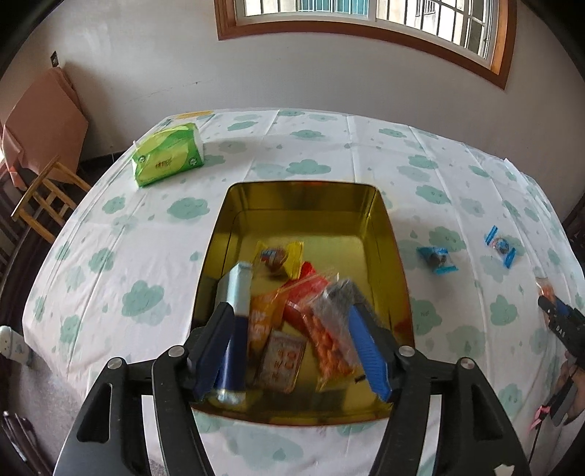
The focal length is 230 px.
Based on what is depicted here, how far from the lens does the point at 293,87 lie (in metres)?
0.954

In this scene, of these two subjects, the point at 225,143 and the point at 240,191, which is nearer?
the point at 240,191

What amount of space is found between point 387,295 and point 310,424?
0.144 metres

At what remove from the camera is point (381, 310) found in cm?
21.1

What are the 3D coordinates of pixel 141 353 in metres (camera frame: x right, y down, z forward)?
(-0.163, 0.113, 0.186)

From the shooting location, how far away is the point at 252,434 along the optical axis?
0.147m

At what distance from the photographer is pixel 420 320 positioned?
202 millimetres

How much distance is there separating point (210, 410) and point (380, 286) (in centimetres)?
19.9

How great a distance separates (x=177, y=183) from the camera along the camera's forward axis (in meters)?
0.339

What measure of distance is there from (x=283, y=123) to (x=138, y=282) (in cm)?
42.2

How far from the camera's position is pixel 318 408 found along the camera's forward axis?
0.163 meters

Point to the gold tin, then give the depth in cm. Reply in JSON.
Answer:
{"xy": [387, 234], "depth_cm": 21.3}

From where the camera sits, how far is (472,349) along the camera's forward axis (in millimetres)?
174

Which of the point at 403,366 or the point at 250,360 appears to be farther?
the point at 250,360

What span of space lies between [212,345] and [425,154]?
0.494 m

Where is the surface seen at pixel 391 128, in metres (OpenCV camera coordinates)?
(0.239, -0.287, 0.444)

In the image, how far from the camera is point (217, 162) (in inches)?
14.36

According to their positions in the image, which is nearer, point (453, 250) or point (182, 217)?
point (453, 250)
